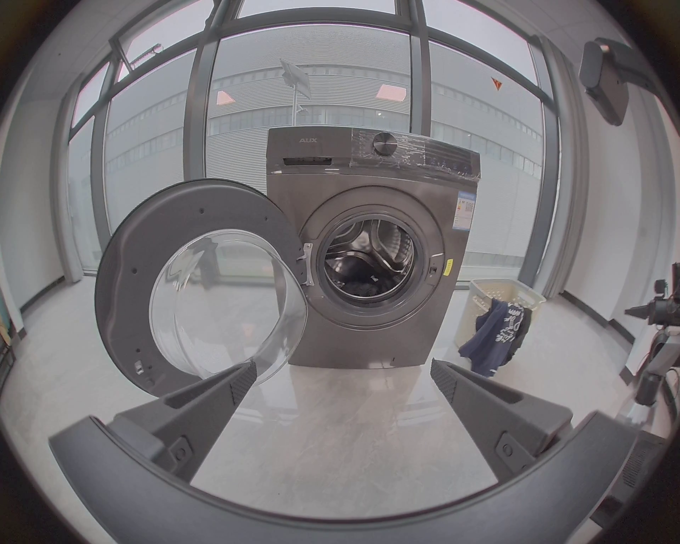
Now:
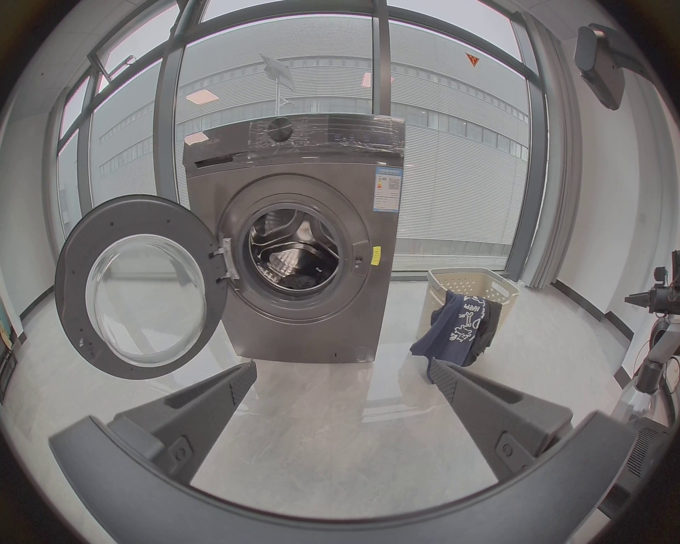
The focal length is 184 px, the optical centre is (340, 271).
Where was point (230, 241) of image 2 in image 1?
[311, 246]
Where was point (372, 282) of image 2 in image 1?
[440, 291]
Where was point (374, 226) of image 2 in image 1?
[450, 241]
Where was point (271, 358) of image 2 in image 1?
[325, 365]
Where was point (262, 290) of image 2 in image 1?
[337, 298]
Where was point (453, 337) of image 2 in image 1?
[498, 338]
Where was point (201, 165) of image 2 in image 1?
[290, 163]
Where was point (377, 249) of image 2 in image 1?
[450, 261]
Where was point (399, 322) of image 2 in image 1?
hidden
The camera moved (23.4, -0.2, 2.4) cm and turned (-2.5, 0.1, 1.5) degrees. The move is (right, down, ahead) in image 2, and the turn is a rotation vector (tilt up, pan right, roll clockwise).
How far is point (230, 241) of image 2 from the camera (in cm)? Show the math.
Match in image 1: (311, 246)
Lens distortion: too large to triangulate
Estimated depth ≈ 47.7 cm
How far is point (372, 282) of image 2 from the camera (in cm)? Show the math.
Match in image 1: (440, 291)
Lens distortion: too large to triangulate
Estimated depth ≈ 53.4 cm
